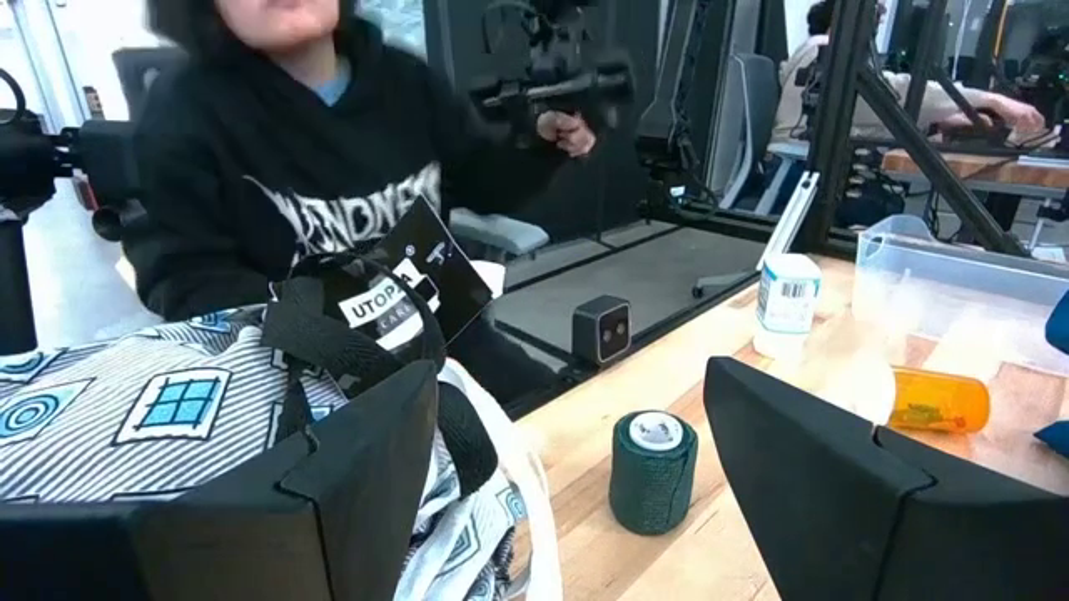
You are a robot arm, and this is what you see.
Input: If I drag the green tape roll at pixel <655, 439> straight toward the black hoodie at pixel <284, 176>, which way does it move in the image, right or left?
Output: left
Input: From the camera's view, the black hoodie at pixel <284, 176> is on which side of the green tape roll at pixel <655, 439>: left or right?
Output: left
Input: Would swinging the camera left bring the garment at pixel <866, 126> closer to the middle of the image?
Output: no
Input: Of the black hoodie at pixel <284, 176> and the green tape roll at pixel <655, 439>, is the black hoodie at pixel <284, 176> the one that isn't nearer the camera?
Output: yes
